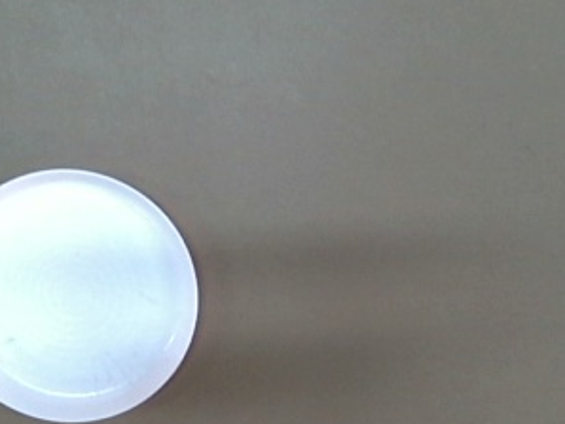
In camera coordinates, point (332, 33) has a depth of 20.9 inches.
distance from point (416, 0) to point (99, 247) is roughly 11.2 inches
The distance from the camera to point (99, 247) is 20.6 inches.
From where the picture was taken, point (340, 44) is about 21.0 inches away.
Relative to the camera, point (423, 298) sits at a depth of 21.9 inches.
The camera's distance to point (44, 180) comes out to 19.9 inches.
The camera's distance to point (400, 159) comes out to 21.4 inches.
